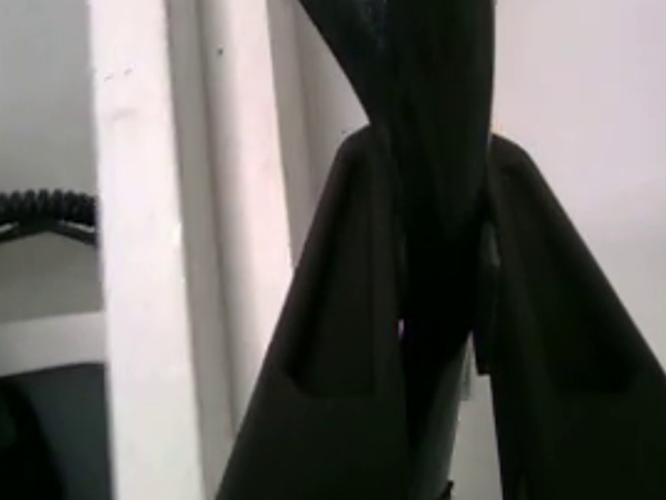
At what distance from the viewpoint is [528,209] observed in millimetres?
105

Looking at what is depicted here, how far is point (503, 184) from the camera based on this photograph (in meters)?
0.108

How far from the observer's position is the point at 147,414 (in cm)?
16.5

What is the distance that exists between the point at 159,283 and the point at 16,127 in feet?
2.091

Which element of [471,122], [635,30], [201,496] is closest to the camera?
[471,122]

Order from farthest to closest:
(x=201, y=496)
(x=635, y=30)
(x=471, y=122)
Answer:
(x=635, y=30)
(x=201, y=496)
(x=471, y=122)

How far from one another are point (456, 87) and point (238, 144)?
10.2 centimetres

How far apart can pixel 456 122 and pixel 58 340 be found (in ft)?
1.345

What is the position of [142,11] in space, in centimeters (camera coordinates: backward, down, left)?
(-17.1, -5.1, 4.1)

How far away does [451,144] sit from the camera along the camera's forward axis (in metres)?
0.102

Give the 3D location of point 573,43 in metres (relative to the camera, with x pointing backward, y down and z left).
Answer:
(-0.330, -0.088, -0.102)

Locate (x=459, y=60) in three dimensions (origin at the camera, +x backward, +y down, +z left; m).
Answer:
(-0.101, -0.024, -0.016)

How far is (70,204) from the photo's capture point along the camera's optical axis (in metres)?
0.514

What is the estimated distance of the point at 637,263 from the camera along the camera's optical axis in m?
0.319

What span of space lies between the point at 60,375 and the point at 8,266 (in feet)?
0.248

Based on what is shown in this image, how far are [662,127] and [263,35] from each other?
0.196 metres

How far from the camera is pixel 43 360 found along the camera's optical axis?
1.536 ft

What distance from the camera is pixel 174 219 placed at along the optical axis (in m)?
0.168

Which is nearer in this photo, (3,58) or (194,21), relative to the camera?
(194,21)

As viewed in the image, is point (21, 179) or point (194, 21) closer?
point (194, 21)

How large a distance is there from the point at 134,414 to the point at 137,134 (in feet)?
0.186

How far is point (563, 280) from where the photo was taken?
0.096m
